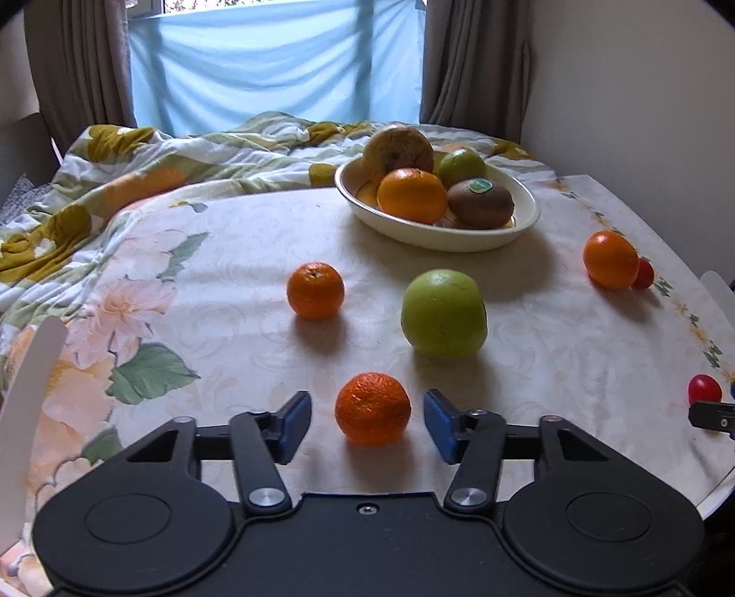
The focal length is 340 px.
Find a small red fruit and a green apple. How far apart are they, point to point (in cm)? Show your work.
Small red fruit: at (647, 274), depth ≈ 24.8 cm
Green apple: at (442, 313), depth ≈ 17.3 cm
Gap across the image ≈ 23.4 cm
Depth gap = 24.8 − 17.3 = 7.5 cm
Straight-line distance = √(gap across the image² + depth gap²) = √(23.4² + 7.5²) = 24.6 cm
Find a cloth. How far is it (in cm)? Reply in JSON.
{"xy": [476, 46], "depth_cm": 100.0}
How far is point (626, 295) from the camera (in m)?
0.250
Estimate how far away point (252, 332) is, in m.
0.208
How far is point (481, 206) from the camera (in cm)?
26.8
